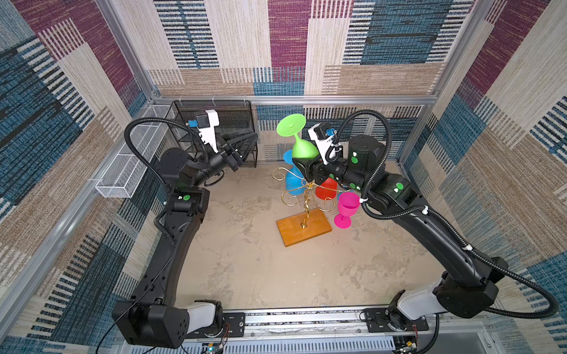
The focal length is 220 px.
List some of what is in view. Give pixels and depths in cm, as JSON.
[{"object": "pink wine glass", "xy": [342, 221], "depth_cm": 98.5}, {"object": "aluminium base rail", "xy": [343, 331], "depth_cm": 74.0}]
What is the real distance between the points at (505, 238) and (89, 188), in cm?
122.2
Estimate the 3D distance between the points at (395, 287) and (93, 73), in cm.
122.4
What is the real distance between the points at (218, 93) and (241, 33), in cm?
26.0
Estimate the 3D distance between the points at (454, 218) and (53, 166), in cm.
129.7
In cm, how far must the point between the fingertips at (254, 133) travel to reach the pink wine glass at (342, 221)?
60.5
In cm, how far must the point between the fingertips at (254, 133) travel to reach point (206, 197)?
19.8
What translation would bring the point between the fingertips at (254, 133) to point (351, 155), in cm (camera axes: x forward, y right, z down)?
-11.8, 21.4, 7.2
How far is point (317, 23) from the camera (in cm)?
75.4
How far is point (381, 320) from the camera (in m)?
0.75
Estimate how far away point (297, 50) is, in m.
0.82
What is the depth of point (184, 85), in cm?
91.8
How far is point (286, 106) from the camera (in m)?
1.02
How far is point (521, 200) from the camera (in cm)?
63.0
